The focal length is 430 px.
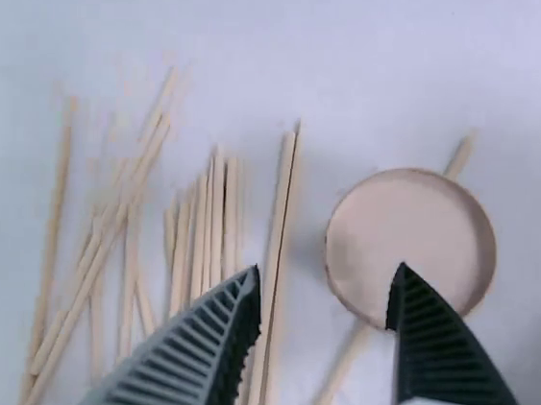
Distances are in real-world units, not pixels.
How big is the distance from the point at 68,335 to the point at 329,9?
0.803 ft

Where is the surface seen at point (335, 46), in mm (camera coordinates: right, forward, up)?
(38, 249, 90)

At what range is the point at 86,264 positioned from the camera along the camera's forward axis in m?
0.265

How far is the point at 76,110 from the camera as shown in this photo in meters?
0.276

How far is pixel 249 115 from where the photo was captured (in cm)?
25.5

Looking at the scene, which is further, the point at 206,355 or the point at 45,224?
the point at 45,224

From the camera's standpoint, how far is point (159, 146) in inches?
10.37

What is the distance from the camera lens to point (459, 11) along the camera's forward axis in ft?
0.778

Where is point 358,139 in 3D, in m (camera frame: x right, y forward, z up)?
(0.049, 0.241, 0.035)

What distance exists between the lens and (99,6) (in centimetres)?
28.0

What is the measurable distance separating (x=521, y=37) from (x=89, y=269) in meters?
0.277

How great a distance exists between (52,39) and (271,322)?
225 millimetres

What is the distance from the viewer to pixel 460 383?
0.082 meters

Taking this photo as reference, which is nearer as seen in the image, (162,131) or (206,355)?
(206,355)

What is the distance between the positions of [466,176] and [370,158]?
0.168ft

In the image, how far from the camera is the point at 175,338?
9.8 centimetres

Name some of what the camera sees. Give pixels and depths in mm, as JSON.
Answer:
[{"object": "wooden chopsticks", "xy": [201, 247], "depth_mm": 250}]

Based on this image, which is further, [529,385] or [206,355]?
[529,385]
